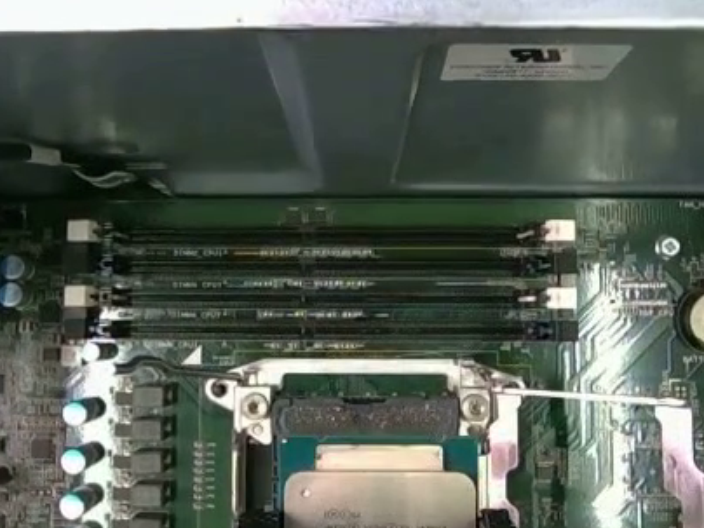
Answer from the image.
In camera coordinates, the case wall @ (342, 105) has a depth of 142 mm.
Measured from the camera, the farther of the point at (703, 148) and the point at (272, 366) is the point at (272, 366).
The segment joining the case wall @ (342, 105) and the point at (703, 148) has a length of 98 mm.
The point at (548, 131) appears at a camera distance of 163 mm.
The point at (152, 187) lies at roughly 225 mm from the camera.
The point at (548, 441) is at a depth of 222 mm.
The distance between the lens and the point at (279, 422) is 219 mm.
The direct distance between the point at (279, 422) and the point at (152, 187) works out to 87 mm.
